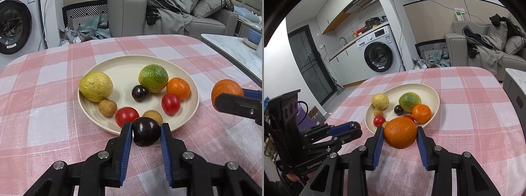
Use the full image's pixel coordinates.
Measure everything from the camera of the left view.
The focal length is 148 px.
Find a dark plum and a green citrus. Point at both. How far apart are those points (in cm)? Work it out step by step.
Dark plum: at (146, 135), depth ≈ 11.0 cm
Green citrus: at (153, 78), depth ≈ 22.5 cm
Gap in the image plane ≈ 5.3 cm
Depth gap = 22.5 - 11.0 = 11.5 cm
Total distance = sqrt(gap in the image plane^2 + depth gap^2) = sqrt(5.3^2 + 11.5^2) = 12.7 cm
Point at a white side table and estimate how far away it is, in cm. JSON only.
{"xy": [234, 51], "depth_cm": 72.8}
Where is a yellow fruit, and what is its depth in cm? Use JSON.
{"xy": [95, 90], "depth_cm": 20.0}
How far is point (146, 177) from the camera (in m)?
0.15
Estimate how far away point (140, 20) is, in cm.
102.9
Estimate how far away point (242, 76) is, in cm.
34.3
